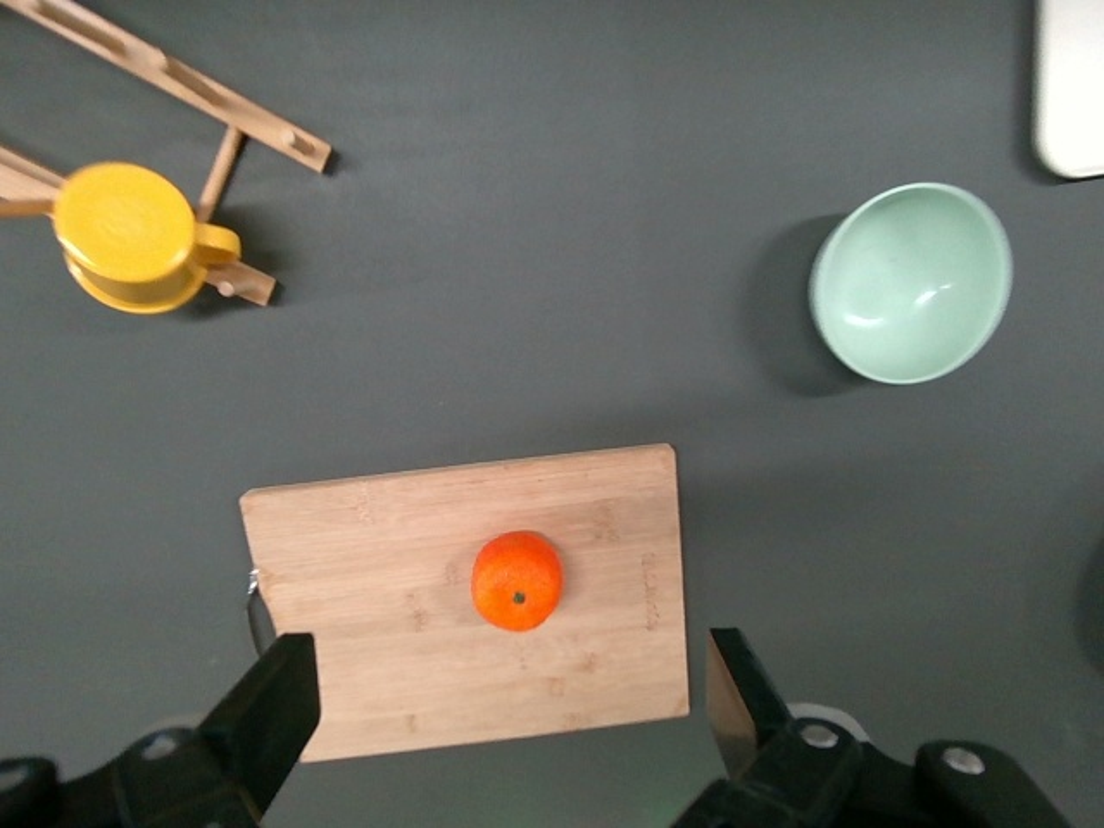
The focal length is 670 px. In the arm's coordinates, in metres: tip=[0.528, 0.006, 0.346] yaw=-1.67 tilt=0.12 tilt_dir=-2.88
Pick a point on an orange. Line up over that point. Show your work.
Orange: pixel (514, 573)
Spot straight below the gripper: (523, 409)
Gap right in the picture ≈ -0.008 m
Gap up in the picture ≈ -0.104 m
Picture right, in the arm's axes = (cos(yaw), sin(yaw)) = (cos(-1.67), sin(-1.67)) = (-0.099, -0.995)
Picture up, in the arm's axes = (-sin(yaw), cos(yaw)) = (0.995, -0.099)
Move = gap right × picture right + gap up × picture up = -0.008 × (-0.099, -0.995) + (-0.104) × (0.995, -0.099) = (-0.103, 0.018) m
Target = tip + move = (0.528, 0.006) + (-0.103, 0.018) = (0.425, 0.024) m
Length of the move = √((-0.103)² + 0.018²) = 0.105 m
Lined up already (within 0.02 m)? 0.105 ≥ 0.02, so no
